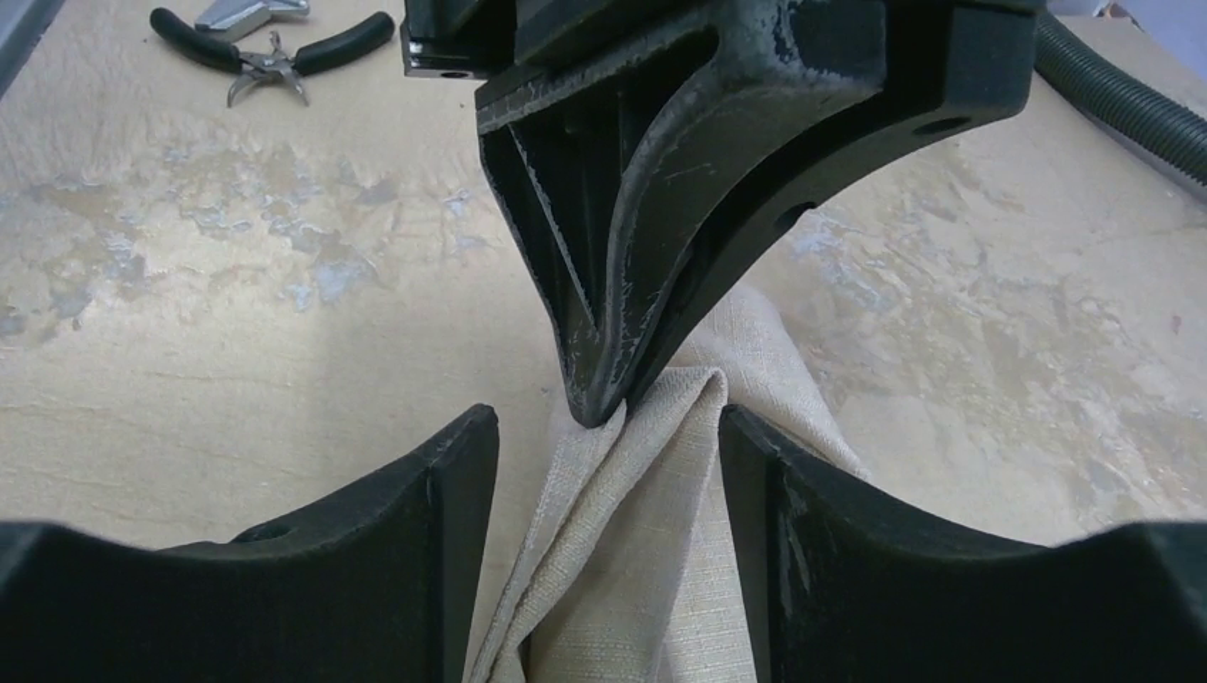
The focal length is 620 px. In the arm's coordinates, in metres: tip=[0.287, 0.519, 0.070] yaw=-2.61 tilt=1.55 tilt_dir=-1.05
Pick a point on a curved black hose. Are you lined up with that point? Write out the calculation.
Curved black hose: pixel (1167, 128)
Spot straight below the gripper: (608, 414)
Offset right in the picture ≈ 0.310 m
Offset up in the picture ≈ 0.221 m
Picture right, in the arm's axes = (cos(yaw), sin(yaw)) = (cos(-2.61), sin(-2.61)) = (-0.862, -0.507)
Picture up, in the arm's axes = (-sin(yaw), cos(yaw)) = (0.507, -0.862)
Move = offset right * picture right + offset up * picture up = 0.310 * (-0.862, -0.507) + 0.221 * (0.507, -0.862) = (-0.155, -0.348) m
Target = tip + move = (0.287, 0.519) + (-0.155, -0.348) = (0.132, 0.171) m
Length of the move = sqrt((-0.155)^2 + (-0.348)^2) = 0.381 m
Lined up (within 0.02 m)? 0.381 >= 0.02, so no
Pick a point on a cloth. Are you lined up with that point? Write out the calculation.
Cloth: pixel (622, 591)
Spot straight below the gripper: (608, 414)
Offset right in the picture ≈ 0.008 m
Offset up in the picture ≈ -0.030 m
Picture right, in the arm's axes = (cos(yaw), sin(yaw)) = (cos(-2.61), sin(-2.61)) = (-0.862, -0.507)
Picture up, in the arm's axes = (-sin(yaw), cos(yaw)) = (0.507, -0.862)
Move = offset right * picture right + offset up * picture up = 0.008 * (-0.862, -0.507) + (-0.030) * (0.507, -0.862) = (-0.022, 0.022) m
Target = tip + move = (0.287, 0.519) + (-0.022, 0.022) = (0.265, 0.541) m
Length of the move = sqrt((-0.022)^2 + 0.022^2) = 0.031 m
Lined up (within 0.02 m)? 0.031 >= 0.02, so no
